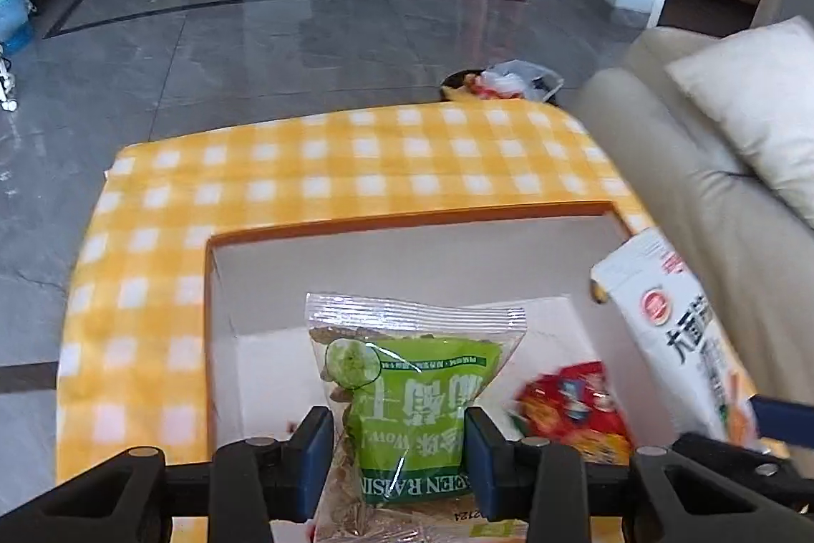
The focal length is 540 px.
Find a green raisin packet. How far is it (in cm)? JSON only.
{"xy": [401, 369], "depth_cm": 14.5}
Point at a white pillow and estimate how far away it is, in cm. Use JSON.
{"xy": [772, 87], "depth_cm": 58.4}
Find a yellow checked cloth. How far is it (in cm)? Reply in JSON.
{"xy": [132, 369], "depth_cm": 38.1}
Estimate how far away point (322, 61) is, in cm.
154.1
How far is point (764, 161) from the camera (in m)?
0.598
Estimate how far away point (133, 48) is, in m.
1.554
